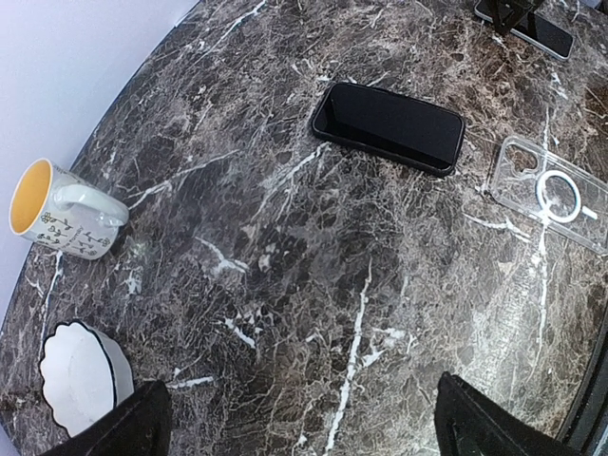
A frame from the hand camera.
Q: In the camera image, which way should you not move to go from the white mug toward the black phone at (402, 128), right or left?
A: left
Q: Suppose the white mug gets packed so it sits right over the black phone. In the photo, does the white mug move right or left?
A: right
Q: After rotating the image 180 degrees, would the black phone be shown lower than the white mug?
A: yes
